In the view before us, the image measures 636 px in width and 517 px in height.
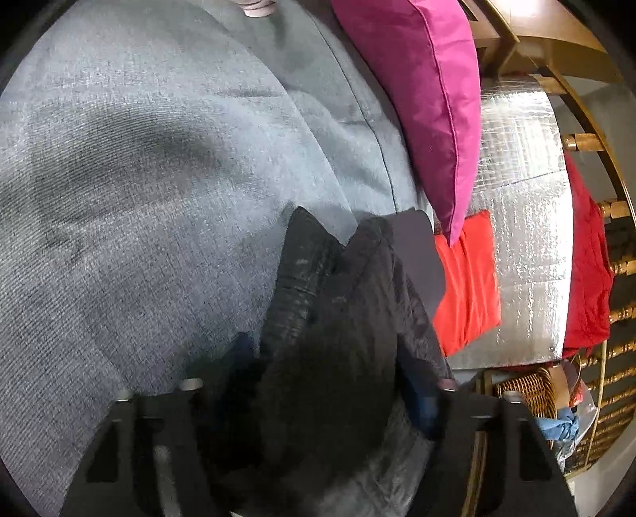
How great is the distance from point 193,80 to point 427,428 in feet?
0.67

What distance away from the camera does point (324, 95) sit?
0.731ft

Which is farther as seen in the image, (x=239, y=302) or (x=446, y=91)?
(x=446, y=91)

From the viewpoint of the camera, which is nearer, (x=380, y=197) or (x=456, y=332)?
(x=380, y=197)

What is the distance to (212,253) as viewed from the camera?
0.364 feet

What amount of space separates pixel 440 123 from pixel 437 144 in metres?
0.03

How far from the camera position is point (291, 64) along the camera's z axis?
199mm

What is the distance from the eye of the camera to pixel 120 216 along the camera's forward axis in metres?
0.07

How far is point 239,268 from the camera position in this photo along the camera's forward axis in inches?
4.91

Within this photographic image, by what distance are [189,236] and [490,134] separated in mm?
815

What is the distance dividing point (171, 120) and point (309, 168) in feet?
0.41

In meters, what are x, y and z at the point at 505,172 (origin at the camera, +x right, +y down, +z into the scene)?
(0.574, -0.308, 0.534)

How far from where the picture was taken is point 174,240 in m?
0.09

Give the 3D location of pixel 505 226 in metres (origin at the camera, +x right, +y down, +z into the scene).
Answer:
(0.597, -0.150, 0.597)

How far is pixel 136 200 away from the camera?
0.252 ft

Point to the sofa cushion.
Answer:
[138,199]

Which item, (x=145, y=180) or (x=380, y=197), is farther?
(x=380, y=197)

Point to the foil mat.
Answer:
[528,199]

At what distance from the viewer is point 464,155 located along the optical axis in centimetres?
21.9
